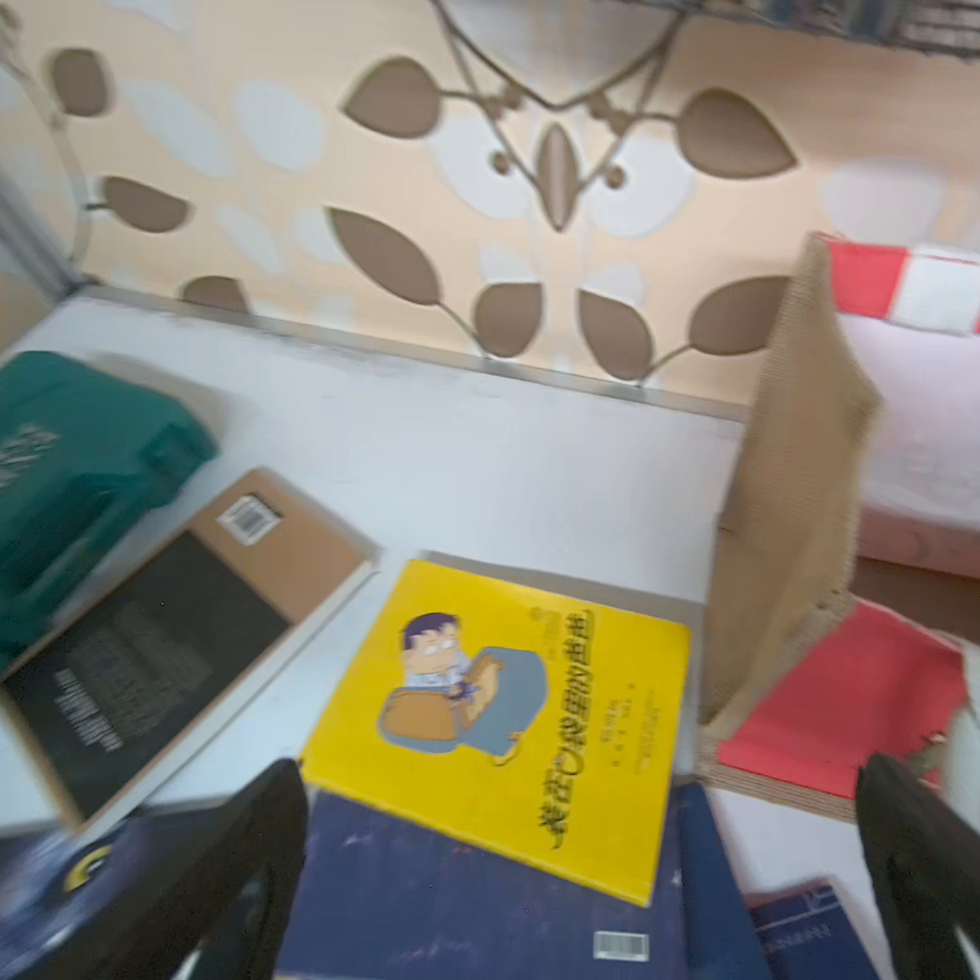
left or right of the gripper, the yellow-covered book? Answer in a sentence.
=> The answer is left.
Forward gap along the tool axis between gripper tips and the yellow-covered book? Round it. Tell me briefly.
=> Around 18 cm to go.
